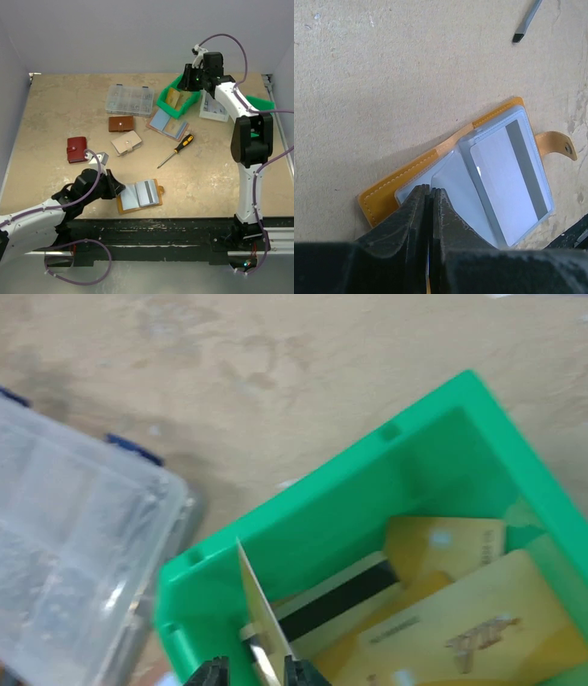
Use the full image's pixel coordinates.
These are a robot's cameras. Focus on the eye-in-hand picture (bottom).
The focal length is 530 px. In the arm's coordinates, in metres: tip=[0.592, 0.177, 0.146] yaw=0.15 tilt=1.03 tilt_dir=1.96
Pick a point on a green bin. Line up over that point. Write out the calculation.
Green bin: pixel (323, 483)
Where the gripper would land: (345, 650)
Error right in the image ~ 0.008 m (as if seen from straight overhead; perspective puts the point's pixel left of the landing spot)
Error up in the image ~ 0.060 m
Image right, in the arm's axes = (cos(yaw), sin(yaw)) = (cos(0.15), sin(0.15)) = (0.989, 0.149)
Image up, in the arm's axes = (-sin(yaw), cos(yaw)) = (-0.149, 0.989)
Move = error right * image right + error up * image up = 0.008 * (0.989, 0.149) + 0.060 * (-0.149, 0.989) = (-0.001, 0.061) m
Target = tip + move = (0.592, 0.177) + (-0.001, 0.061) = (0.591, 0.238) m
Length of the move = sqrt((-0.001)**2 + 0.061**2) = 0.061 m
Lined up before moving (within 0.02 m)? 0.061 >= 0.02, so no
